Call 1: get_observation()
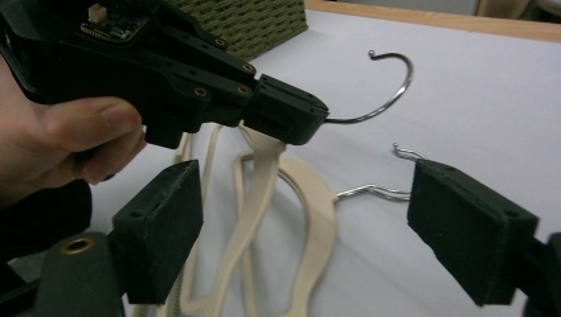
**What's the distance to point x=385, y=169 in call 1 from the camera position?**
23.1cm

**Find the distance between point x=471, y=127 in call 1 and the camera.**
24.3cm

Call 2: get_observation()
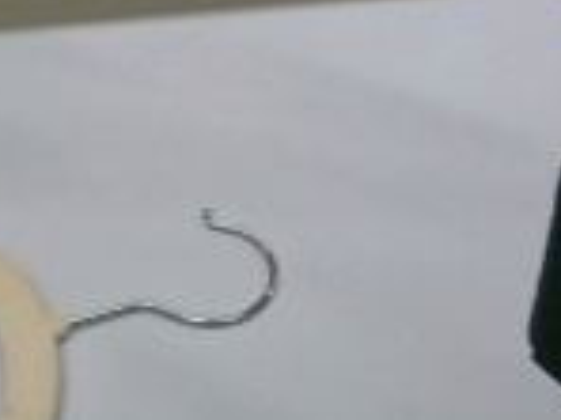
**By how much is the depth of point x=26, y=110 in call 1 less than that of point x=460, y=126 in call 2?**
24.5cm

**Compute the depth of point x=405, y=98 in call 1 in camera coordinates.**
28.9cm

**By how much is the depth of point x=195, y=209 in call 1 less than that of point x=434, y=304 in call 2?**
20.0cm

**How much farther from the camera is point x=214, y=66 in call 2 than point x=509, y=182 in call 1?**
19.1cm

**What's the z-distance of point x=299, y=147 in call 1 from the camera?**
27.1cm

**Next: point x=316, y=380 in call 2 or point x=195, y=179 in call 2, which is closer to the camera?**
point x=316, y=380 in call 2

